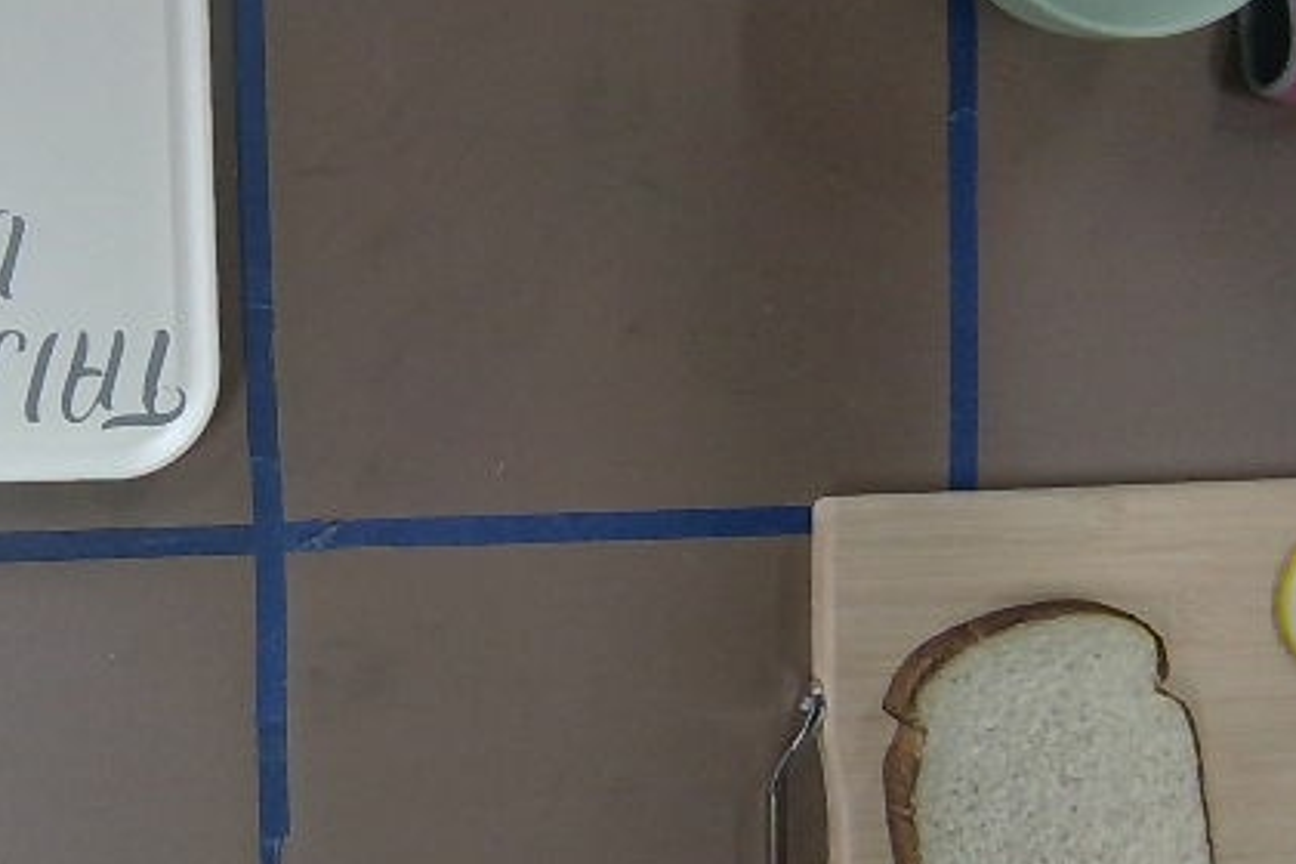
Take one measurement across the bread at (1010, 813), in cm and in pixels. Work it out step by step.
True size ≈ 11.0 cm
Edge pixels: (889, 838), (1200, 775)
Apparent size = √((1200 − 889)² + (838 − 775)²) = 317 px
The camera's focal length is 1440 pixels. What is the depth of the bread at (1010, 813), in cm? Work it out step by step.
Distance = focal length × true size ÷ apparent size = 1440 × 11.0 ÷ 317 = 50.0 cm
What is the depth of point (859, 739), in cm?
48.2
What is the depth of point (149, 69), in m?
0.459
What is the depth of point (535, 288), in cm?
47.5
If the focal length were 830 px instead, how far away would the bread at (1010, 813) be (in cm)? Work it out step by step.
Distance = focal length × true size ÷ apparent size = 830 × 11.0 ÷ 317 = 28.8 cm
